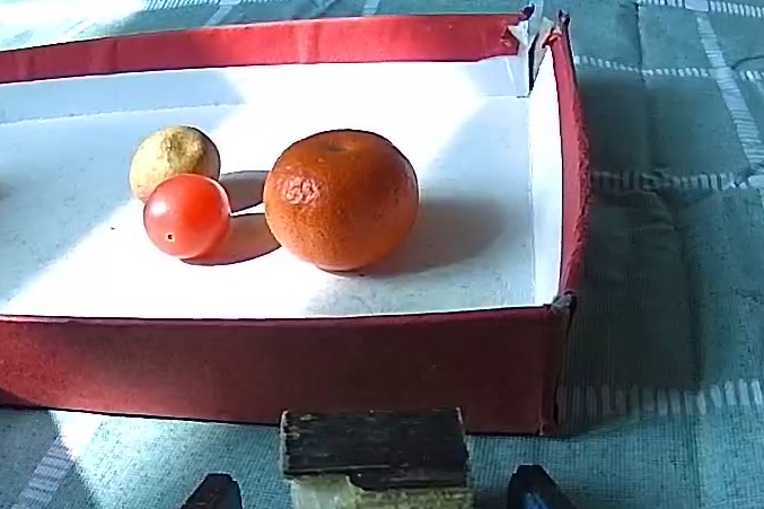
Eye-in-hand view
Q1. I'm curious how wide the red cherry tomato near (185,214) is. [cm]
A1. That'd be about 2.6 cm.

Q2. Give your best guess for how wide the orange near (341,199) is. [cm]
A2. I'd say 4.3 cm.

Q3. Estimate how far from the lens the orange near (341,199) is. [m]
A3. 0.228 m or so.

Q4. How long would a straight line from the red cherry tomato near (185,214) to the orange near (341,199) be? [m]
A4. ~0.049 m

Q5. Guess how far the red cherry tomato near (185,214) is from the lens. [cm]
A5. It's roughly 24.3 cm from the lens.

